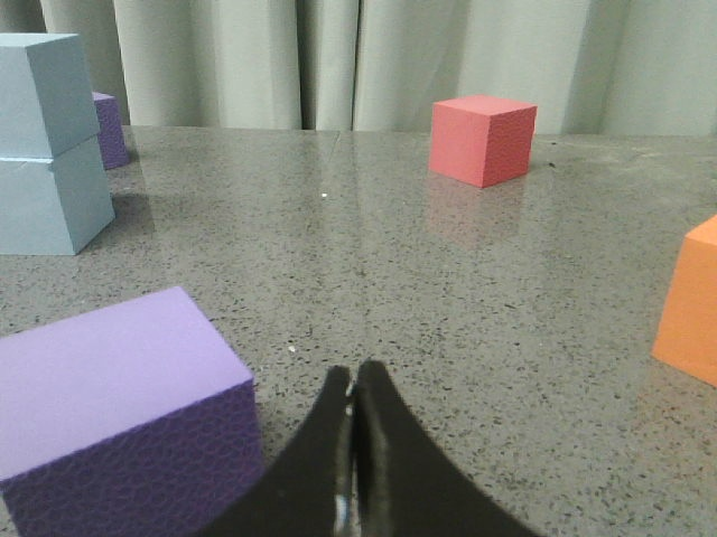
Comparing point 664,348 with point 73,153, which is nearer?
point 664,348

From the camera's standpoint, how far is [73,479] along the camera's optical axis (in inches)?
5.06

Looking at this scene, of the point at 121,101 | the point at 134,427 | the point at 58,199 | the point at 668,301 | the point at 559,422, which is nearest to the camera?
the point at 134,427

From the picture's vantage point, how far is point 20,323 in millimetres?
279

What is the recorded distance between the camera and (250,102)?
0.62 metres

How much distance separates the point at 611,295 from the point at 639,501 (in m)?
0.14

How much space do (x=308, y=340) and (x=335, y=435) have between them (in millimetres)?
182

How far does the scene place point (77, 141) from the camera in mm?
344

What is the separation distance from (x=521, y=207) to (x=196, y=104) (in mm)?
411

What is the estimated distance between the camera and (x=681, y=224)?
0.39 m

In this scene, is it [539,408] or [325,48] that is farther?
[325,48]

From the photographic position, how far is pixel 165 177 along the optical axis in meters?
0.47

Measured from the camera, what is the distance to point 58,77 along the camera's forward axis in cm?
32.1

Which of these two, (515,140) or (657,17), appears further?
(657,17)

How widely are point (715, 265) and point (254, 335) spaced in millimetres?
201

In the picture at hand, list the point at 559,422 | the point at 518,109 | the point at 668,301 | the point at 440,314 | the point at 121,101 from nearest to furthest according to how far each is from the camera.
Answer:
the point at 559,422 < the point at 668,301 < the point at 440,314 < the point at 518,109 < the point at 121,101

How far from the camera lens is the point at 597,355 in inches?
10.08

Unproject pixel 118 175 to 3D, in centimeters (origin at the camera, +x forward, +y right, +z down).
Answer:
(48.0, -20.4, -7.0)

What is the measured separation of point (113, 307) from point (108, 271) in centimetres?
16.1

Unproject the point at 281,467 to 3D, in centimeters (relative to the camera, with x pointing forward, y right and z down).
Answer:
(7.7, -1.0, 2.9)

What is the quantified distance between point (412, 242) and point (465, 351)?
0.12m

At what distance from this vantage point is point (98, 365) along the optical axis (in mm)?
154

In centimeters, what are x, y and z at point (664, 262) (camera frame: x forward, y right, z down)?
(33.8, 18.8, 0.4)
